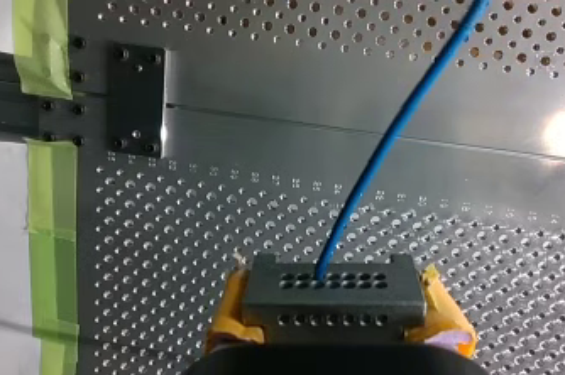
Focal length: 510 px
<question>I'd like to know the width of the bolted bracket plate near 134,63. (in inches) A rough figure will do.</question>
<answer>~2 in</answer>
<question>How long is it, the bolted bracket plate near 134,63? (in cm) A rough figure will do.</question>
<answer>~10 cm</answer>
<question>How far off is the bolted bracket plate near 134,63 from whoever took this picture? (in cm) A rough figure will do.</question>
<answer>~46 cm</answer>
